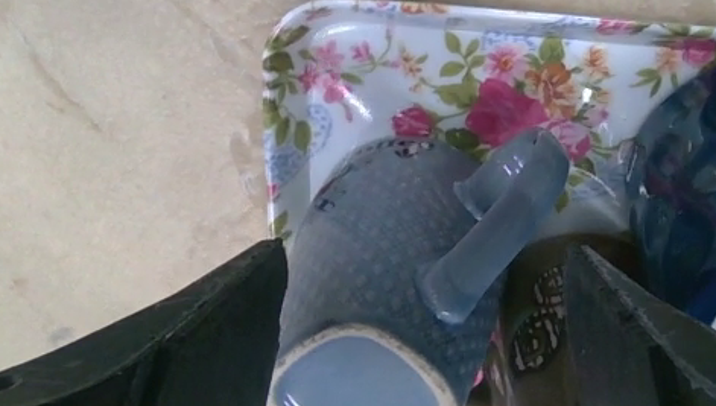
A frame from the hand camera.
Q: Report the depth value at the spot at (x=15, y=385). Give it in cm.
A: around 8.1 cm
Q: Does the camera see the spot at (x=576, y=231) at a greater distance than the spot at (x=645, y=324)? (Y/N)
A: Y
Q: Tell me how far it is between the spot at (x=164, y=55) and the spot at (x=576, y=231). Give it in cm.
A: around 15.3 cm
